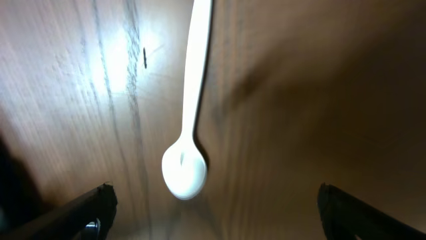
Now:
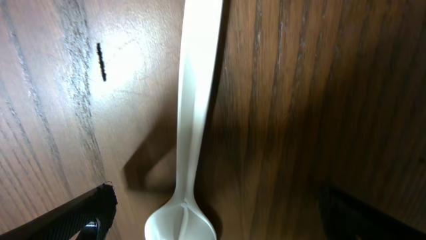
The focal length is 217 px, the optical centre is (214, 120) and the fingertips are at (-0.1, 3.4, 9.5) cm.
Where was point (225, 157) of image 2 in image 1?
[211, 113]
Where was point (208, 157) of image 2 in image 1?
[201, 113]
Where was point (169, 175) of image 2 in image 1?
[177, 124]
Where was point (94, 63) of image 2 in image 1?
[140, 58]
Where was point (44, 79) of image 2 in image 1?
[112, 66]
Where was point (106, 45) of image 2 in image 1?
[148, 48]
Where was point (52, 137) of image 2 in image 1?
[112, 101]
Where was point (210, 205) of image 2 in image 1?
[201, 144]
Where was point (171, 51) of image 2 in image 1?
[182, 53]
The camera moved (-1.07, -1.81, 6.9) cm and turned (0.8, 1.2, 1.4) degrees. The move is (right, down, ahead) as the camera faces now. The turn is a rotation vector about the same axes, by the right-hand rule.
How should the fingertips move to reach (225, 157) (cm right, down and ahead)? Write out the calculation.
Match in image 1: (211, 113)
Lens distortion: small
Without the rotation = (211, 113) rotated by (-0.8, -1.2, -1.4) degrees = (206, 116)
Disparity in y = 116 - 157 = -41 px
Pixels from centre = 116 - 120 = -4 px
Depth = (focal length * move down - pixels from centre * move ahead) / disparity = (217 * (-1.81) - (-4) * 6.9) / (-41) = (-392.77 - (-27.6)) / (-41) = -365.17 / (-41) = 8.9 cm
Right of the camera = (x - centre x) * depth / focal length = (225 - 214) * 8.9 / 217 = 0.5 cm
Down from the camera = (y - centre y) * depth / focal length = (157 - 120) * 8.9 / 217 = 1.5 cm
From the fingertips = (right, down, depth) - fingertips = (0.5, 1.5, 8.9) - (-0.1, 3.4, 9.5) = (0.6, -1.9, -0.6) cm
Is that point where the fingertips would close? no
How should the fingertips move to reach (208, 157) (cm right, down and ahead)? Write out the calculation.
Match in image 1: (201, 113)
Lens distortion: small
Without the rotation = (201, 113) rotated by (-0.8, -1.2, -1.4) degrees = (196, 116)
Disparity in y = 116 - 157 = -41 px
Pixels from centre = 116 - 120 = -4 px
Depth = (focal length * move down - pixels from centre * move ahead) / disparity = (217 * (-1.81) - (-4) * 6.9) / (-41) = (-392.77 - (-27.6)) / (-41) = -365.17 / (-41) = 8.9 cm
Right of the camera = (x - centre x) * depth / focal length = (208 - 214) * 8.9 / 217 = -0.2 cm
Down from the camera = (y - centre y) * depth / focal length = (157 - 120) * 8.9 / 217 = 1.5 cm
From the fingertips = (right, down, depth) - fingertips = (-0.2, 1.5, 8.9) - (-0.1, 3.4, 9.5) = (-0.1, -1.9, -0.6) cm
Is that point where the fingertips would close? no
